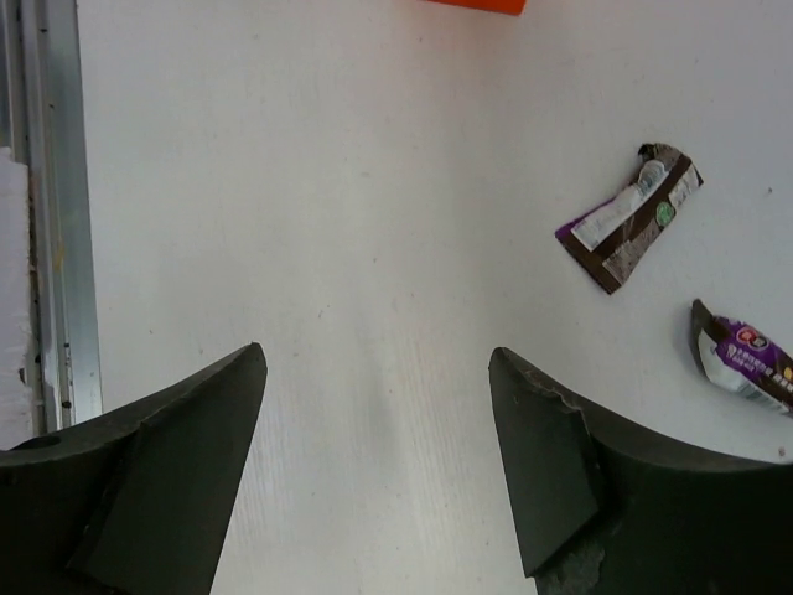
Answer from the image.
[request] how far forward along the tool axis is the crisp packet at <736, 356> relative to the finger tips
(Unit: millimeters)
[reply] 101 millimeters
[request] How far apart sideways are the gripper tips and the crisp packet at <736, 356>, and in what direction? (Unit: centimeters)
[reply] 23.9 centimeters to the right
